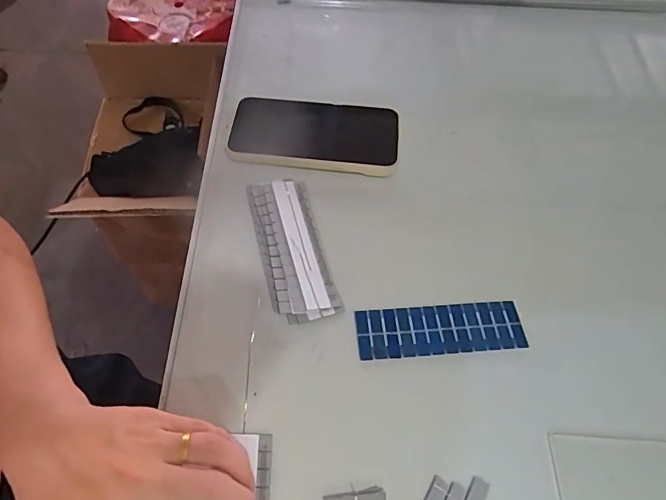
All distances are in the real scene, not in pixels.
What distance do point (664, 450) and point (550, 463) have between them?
80 mm

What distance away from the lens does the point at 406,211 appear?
0.439 meters

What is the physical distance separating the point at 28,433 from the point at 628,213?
0.527 meters

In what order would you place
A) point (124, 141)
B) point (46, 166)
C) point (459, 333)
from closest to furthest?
point (459, 333) < point (124, 141) < point (46, 166)

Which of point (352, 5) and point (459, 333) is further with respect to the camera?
point (352, 5)

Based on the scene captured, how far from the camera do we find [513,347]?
0.354 m

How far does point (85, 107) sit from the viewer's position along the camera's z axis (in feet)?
5.110

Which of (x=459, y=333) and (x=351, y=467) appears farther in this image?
(x=459, y=333)

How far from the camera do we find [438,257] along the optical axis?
0.460 metres

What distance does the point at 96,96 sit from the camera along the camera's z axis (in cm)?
154.8

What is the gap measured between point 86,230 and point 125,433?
1.156 m

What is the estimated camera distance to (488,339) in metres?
0.356

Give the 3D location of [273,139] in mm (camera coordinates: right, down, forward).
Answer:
(-60, -110, 452)

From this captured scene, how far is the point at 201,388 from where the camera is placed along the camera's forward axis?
1.049ft

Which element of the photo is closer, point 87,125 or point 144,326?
point 144,326

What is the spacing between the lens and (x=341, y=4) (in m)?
0.563

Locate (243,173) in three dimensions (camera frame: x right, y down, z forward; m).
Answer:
(-0.084, -0.071, 0.417)

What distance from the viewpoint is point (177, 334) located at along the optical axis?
340 mm

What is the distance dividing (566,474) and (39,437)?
1.078ft

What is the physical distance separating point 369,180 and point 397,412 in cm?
20.8

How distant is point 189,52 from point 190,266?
2.009 ft

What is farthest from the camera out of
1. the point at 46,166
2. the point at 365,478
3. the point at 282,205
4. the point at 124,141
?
the point at 46,166

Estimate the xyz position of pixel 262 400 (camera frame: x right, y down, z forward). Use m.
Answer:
(-0.050, 0.107, 0.320)
